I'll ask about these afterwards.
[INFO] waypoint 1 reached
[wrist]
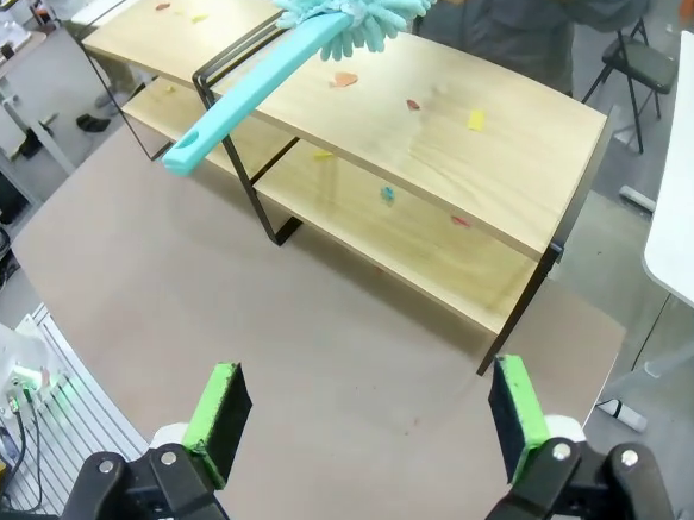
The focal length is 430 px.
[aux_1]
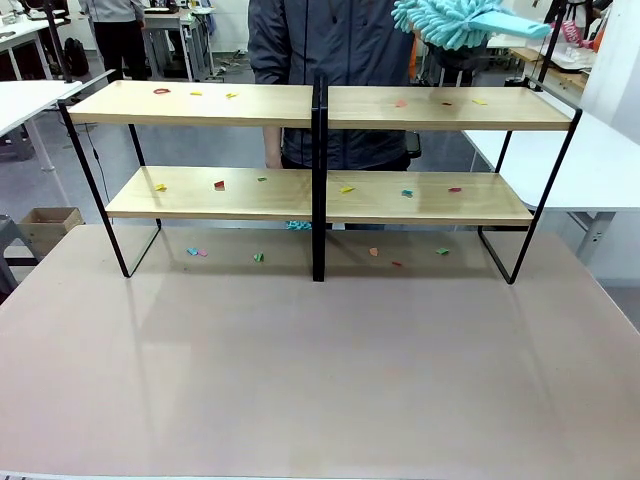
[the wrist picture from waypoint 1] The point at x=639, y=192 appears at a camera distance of 1729mm.
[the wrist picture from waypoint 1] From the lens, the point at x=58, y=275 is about 773mm away.
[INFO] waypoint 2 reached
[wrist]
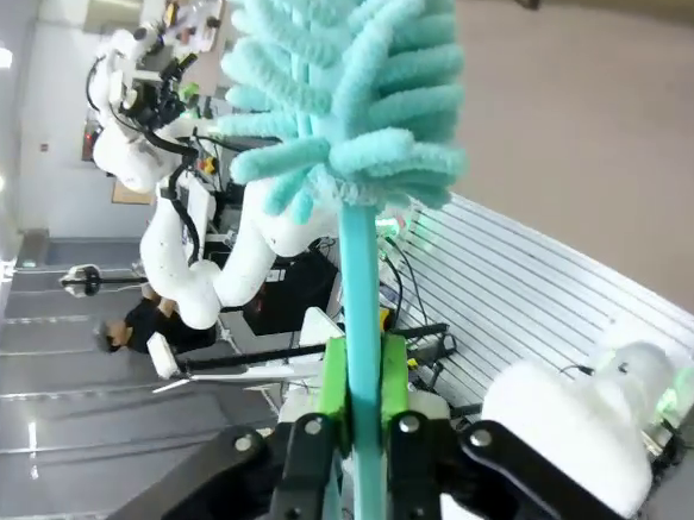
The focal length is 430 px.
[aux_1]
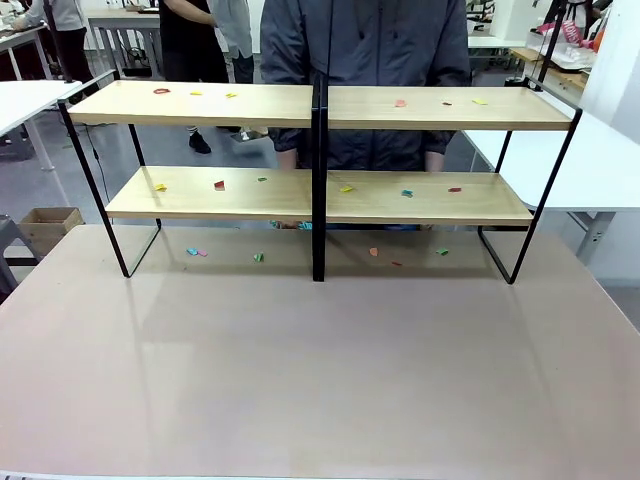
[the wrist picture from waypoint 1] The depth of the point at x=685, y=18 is 2302mm.
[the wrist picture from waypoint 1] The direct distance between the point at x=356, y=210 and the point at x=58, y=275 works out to 667mm.
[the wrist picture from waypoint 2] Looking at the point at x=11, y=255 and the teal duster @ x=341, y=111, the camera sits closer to the teal duster @ x=341, y=111.
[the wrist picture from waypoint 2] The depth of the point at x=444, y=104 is 107mm.
